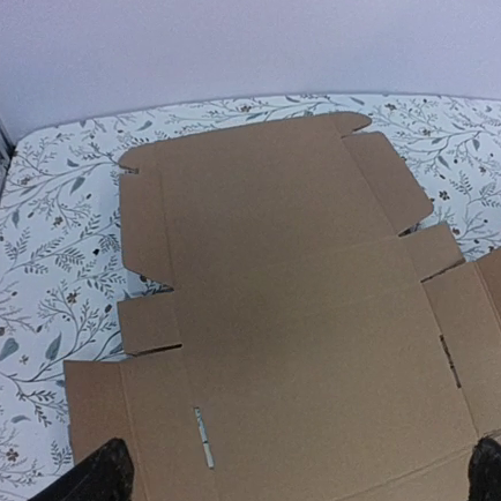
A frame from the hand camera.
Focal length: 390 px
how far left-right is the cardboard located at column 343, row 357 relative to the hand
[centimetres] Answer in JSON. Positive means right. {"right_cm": 4.0}
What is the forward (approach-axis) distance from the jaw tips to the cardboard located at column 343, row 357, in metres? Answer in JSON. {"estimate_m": 0.236}
